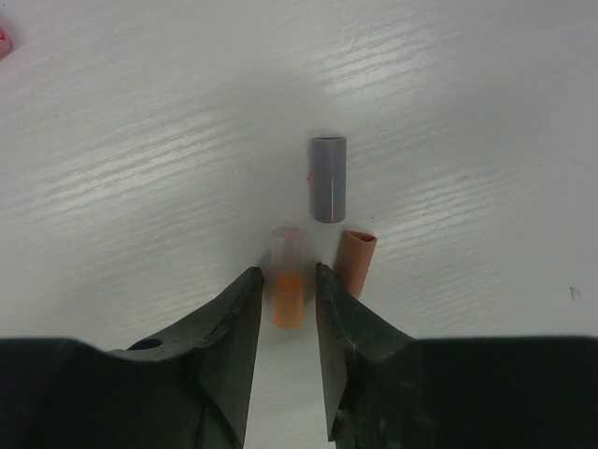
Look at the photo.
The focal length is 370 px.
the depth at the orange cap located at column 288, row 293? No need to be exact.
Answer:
I'd say 6 inches.
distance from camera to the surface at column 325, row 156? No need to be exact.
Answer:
Maybe 5 inches.
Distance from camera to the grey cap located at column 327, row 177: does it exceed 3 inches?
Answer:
yes
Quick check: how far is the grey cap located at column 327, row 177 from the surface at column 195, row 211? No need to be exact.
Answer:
Around 2 inches.
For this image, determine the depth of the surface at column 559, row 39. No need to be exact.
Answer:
I'd estimate 5 inches.
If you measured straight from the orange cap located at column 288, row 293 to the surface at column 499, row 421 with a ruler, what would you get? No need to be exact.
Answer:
About 5 inches.
